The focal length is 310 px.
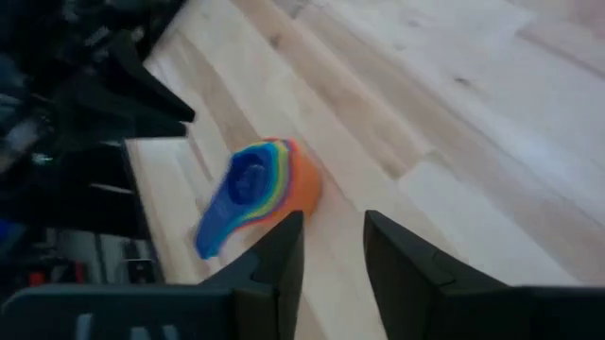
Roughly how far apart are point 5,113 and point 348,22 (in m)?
0.32

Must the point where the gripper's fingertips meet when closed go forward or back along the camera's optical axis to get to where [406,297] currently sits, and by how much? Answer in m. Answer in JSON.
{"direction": "back", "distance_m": 0.039}

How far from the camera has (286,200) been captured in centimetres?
27.4

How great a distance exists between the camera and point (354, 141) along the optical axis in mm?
314

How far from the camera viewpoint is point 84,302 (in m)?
0.03

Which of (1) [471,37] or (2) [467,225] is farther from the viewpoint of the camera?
(1) [471,37]

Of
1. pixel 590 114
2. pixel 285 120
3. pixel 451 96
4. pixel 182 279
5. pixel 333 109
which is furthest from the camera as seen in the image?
pixel 182 279

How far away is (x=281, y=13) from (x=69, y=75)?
30.1cm

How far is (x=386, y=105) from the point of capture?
11.96 inches

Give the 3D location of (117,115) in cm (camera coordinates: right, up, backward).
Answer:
(-13.3, 4.0, -21.5)

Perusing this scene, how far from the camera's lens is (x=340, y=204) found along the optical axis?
0.30 meters

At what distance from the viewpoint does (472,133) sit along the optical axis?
0.834 feet

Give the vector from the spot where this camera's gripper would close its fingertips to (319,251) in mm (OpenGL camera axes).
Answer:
(3, -59, -194)

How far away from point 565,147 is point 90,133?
1.129ft

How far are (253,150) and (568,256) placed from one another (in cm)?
25.3

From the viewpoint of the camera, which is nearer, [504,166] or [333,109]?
[504,166]

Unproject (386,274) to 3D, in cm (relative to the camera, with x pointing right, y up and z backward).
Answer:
(2.1, -2.7, -8.2)

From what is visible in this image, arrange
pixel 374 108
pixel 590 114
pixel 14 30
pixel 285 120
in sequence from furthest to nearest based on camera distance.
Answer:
pixel 285 120 > pixel 374 108 > pixel 590 114 > pixel 14 30

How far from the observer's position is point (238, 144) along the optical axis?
1.338 ft

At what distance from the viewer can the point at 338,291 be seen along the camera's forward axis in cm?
28.3

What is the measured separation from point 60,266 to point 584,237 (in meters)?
2.76

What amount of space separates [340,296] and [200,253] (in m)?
0.14

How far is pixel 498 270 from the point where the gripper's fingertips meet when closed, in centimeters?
17.8

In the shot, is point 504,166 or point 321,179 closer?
point 504,166

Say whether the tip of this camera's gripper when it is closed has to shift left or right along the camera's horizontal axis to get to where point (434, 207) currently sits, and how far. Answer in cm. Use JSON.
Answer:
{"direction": "right", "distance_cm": 9.6}

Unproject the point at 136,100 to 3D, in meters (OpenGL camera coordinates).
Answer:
(-0.132, 0.056, -0.238)

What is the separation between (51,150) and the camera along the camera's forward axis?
8.19 inches
